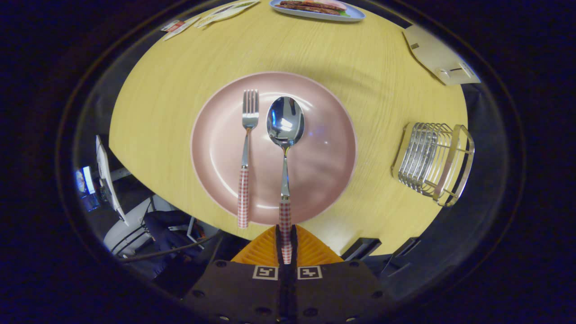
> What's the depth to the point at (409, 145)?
14.1 centimetres
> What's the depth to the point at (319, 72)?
14.5 centimetres
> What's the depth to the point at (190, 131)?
18.1 centimetres
